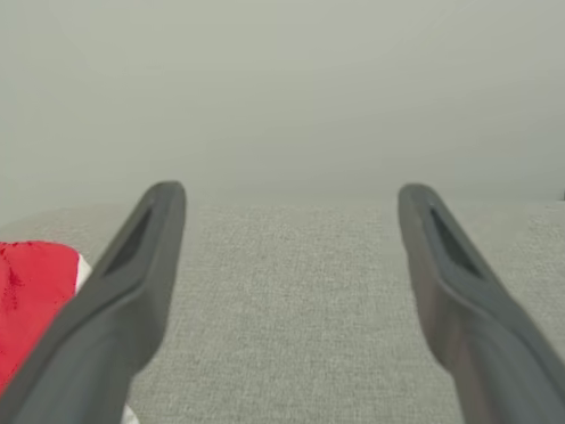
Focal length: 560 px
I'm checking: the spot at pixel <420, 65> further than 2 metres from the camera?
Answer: No
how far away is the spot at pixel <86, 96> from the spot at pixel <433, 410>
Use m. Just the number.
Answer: 0.637
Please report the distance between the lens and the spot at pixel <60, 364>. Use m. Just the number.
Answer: 0.071
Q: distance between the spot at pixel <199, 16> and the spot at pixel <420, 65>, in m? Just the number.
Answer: 0.273
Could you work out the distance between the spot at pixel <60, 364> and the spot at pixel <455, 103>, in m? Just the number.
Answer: 0.652
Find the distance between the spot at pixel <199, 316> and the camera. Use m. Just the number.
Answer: 0.325
